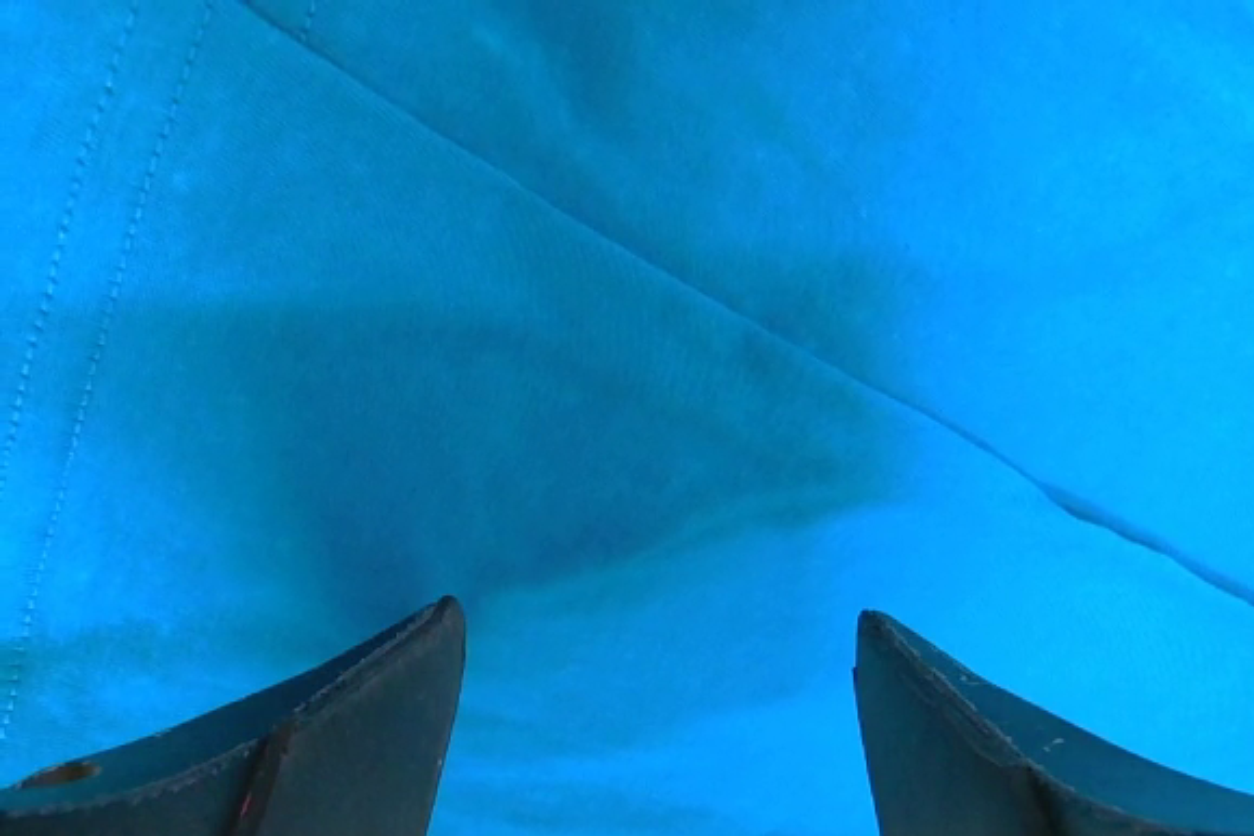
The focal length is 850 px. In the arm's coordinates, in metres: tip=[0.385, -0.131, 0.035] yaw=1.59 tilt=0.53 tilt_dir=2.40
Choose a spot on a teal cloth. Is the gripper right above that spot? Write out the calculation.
Teal cloth: pixel (681, 334)
Where the gripper would land: (618, 562)
Offset right in the image ≈ 0.013 m
Offset up in the image ≈ 0.045 m
Image right, in the arm's axes = (cos(yaw), sin(yaw)) = (cos(1.59), sin(1.59)) = (-0.019, 1.000)
Image up, in the arm's axes = (-sin(yaw), cos(yaw)) = (-1.000, -0.019)
Move = offset right × image right + offset up × image up = 0.013 × (-0.019, 1.000) + 0.045 × (-1.000, -0.019) = (-0.045, 0.012) m
New position = tip + move = (0.385, -0.131) + (-0.045, 0.012) = (0.340, -0.119) m
Length of the move = √((-0.045)² + 0.012²) = 0.047 m
Lined up (within 0.02 m)? 0.047 ≥ 0.02, so no
